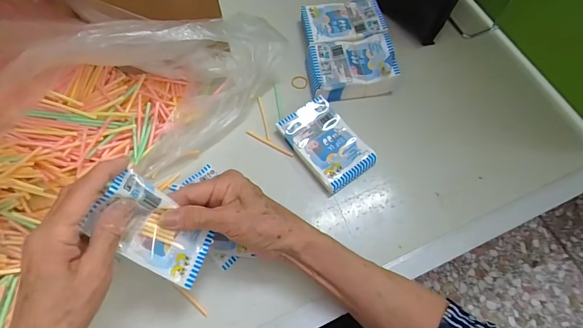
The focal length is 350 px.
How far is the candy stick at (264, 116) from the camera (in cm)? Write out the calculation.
Endpoints: (259, 97), (269, 141)
True size ≈ 5.6 cm
Apparent size = sqrt((269 - 259)^2 + (141 - 97)^2) = 45 px
Depth = focal length * true size / apparent size = 350 * 5.6 / 45 = 43.6 cm
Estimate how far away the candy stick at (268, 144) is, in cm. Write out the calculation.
Endpoints: (246, 132), (293, 156)
True size ≈ 6.4 cm
Apparent size = sqrt((293 - 246)^2 + (156 - 132)^2) = 53 px
Depth = focal length * true size / apparent size = 350 * 6.4 / 53 = 42.3 cm
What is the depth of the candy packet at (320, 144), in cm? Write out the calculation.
Endpoints: (297, 109), (356, 178)
True size ≈ 10.8 cm
Apparent size = sqrt((356 - 297)^2 + (178 - 109)^2) = 91 px
Depth = focal length * true size / apparent size = 350 * 10.8 / 91 = 41.5 cm
